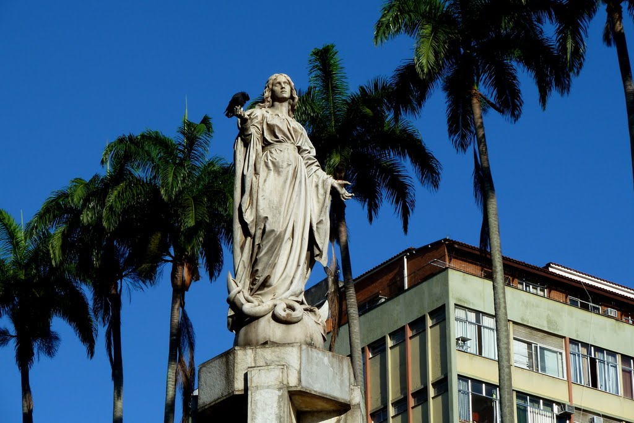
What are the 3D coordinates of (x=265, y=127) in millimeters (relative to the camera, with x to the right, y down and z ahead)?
(-484, -798, 13141)

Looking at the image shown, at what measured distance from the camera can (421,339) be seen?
47.6 m

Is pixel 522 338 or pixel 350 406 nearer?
pixel 350 406

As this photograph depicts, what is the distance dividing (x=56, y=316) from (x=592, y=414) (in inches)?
762

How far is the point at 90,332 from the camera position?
1916 inches

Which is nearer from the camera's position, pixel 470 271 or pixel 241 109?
pixel 241 109

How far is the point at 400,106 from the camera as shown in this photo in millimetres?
40250

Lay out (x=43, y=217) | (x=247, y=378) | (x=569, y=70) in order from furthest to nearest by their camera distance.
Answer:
(x=43, y=217), (x=569, y=70), (x=247, y=378)

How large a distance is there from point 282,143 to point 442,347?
3428 centimetres

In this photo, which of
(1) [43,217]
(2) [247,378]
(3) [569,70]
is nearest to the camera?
(2) [247,378]

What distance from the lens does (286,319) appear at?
1186 centimetres

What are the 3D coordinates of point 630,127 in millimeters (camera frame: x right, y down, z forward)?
(7255, -1934, 32094)

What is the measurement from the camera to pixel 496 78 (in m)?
39.8

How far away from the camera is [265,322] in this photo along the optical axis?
11883 millimetres

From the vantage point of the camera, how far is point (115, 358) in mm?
44938

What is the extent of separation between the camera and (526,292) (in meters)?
49.2

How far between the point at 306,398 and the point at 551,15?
27.6 meters

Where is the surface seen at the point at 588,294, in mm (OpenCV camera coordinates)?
(10385, 3173, 53062)

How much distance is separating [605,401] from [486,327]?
5.90 m

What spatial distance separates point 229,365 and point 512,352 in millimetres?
37317

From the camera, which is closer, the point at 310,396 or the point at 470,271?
the point at 310,396

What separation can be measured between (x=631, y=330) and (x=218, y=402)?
42.2 meters

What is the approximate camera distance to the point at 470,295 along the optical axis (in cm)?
4759
